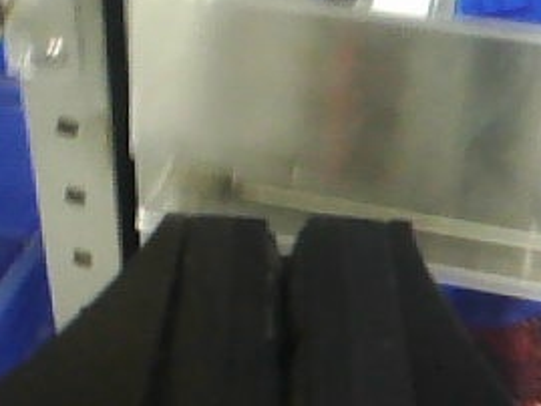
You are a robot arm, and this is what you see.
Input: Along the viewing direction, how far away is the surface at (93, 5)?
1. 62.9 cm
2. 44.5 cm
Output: 2
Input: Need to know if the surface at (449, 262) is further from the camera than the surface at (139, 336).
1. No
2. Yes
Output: 2
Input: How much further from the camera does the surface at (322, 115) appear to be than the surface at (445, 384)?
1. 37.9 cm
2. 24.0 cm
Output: 2
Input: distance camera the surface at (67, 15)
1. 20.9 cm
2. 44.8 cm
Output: 2
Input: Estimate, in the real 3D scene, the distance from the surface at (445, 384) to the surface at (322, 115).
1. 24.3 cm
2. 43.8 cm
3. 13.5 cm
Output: 1
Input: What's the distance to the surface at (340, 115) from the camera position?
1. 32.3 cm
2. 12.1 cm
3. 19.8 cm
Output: 1
